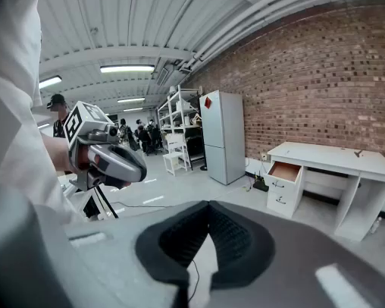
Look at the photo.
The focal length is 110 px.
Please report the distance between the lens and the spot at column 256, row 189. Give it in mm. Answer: roughly 1614 mm
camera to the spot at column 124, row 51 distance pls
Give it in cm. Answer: roughly 171.5 cm
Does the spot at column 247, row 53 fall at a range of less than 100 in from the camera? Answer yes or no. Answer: yes
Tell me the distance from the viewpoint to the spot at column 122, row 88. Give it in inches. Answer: roughly 155.6 in
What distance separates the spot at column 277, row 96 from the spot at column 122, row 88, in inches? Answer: roughly 206.0 in
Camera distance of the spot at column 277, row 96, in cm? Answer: roughly 121.7 cm
